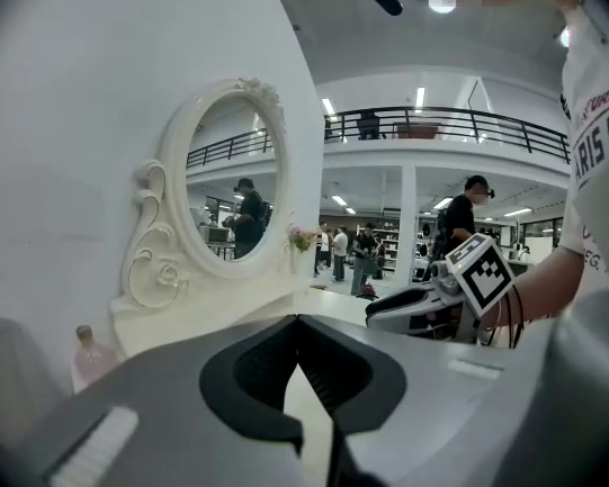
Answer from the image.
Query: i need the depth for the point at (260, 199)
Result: Roughly 26.0 in.
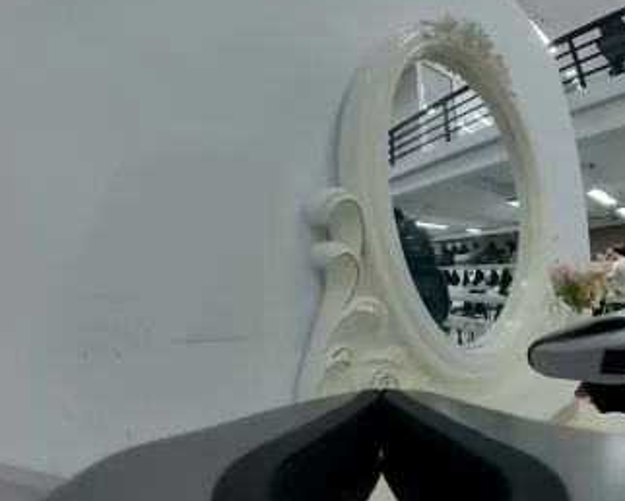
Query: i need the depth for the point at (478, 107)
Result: Roughly 21.4 in.
